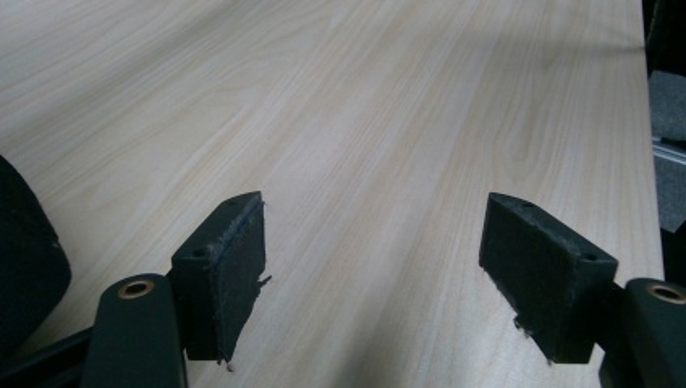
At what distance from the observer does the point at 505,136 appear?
0.208m

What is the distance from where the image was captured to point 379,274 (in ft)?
0.501

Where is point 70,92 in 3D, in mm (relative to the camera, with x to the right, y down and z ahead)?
(-171, -64, 218)

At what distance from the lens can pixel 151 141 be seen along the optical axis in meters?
0.196

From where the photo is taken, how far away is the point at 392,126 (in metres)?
0.209

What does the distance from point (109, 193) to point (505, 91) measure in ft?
0.797

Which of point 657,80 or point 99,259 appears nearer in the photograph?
point 99,259

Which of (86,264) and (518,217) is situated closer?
(518,217)

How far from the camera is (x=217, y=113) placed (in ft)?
0.692

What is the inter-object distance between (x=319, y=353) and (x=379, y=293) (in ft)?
0.111

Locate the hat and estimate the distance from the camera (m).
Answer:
(23, 249), 0.093 m

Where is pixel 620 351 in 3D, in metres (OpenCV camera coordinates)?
(0.052, 0.029, 0.065)

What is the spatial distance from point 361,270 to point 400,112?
10.9 centimetres

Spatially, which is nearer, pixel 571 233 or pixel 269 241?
pixel 571 233

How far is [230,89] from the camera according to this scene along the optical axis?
0.739 feet

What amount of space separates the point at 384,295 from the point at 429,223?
4.3 centimetres

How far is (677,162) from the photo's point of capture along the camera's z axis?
3.850ft

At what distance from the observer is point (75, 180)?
0.177 m
